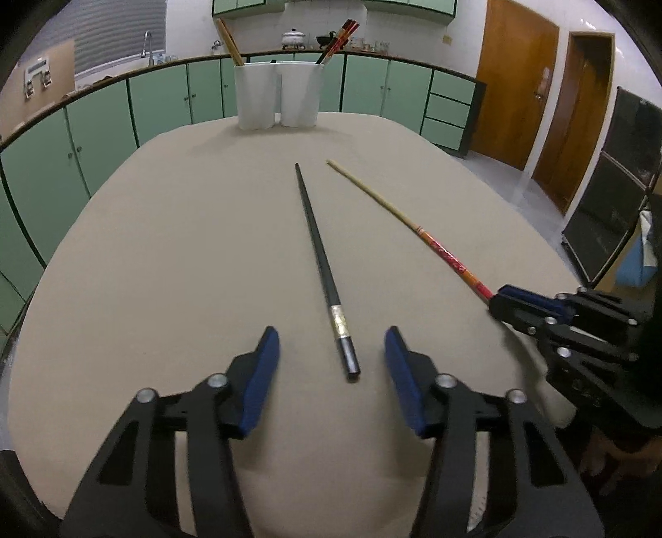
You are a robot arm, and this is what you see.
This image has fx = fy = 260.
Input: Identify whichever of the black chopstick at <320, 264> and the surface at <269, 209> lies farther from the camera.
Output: the surface at <269, 209>
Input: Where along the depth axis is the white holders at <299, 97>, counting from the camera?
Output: 352 millimetres
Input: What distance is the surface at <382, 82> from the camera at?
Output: 1667 millimetres
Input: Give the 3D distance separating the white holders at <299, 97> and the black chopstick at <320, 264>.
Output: 349 millimetres
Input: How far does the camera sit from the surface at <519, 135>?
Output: 1948 millimetres
